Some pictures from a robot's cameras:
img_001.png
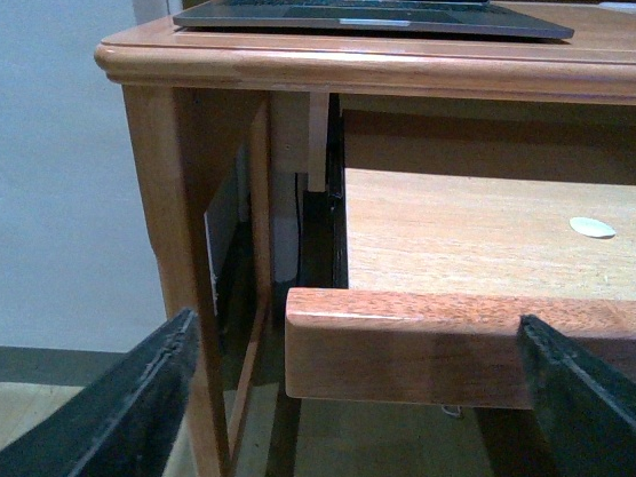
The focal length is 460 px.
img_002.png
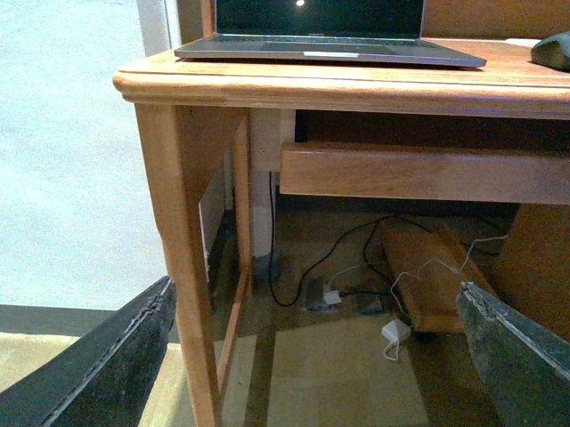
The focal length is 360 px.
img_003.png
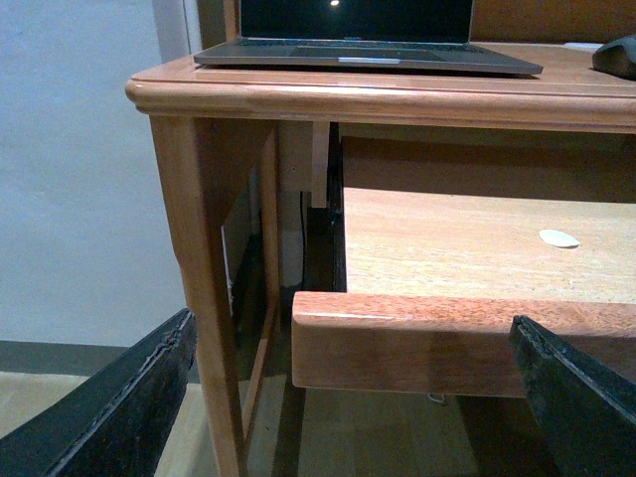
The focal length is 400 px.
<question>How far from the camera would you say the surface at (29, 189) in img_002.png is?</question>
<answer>approx. 691 mm</answer>
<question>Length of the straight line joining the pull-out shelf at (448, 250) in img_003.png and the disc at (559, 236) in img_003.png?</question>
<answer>approx. 87 mm</answer>
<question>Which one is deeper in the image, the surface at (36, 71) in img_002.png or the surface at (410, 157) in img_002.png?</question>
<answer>the surface at (36, 71) in img_002.png</answer>
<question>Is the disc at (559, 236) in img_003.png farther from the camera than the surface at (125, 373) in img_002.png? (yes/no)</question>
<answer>yes</answer>
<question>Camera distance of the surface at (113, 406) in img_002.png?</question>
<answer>approx. 72 mm</answer>
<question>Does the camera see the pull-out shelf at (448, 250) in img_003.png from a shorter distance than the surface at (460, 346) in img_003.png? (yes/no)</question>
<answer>no</answer>
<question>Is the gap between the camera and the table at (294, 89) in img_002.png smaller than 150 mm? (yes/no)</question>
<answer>no</answer>
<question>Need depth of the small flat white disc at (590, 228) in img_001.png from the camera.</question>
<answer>approx. 273 mm</answer>
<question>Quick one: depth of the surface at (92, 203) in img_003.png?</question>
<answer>approx. 679 mm</answer>
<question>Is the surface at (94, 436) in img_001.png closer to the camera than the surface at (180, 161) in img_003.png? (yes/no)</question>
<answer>yes</answer>
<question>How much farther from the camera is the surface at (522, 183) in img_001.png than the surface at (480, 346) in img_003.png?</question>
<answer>148 mm</answer>
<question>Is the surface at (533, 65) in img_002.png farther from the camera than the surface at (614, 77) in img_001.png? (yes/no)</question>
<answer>yes</answer>
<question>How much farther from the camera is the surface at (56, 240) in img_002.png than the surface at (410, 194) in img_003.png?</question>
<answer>429 mm</answer>
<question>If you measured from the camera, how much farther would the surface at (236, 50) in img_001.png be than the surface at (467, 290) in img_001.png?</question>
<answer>approx. 72 mm</answer>
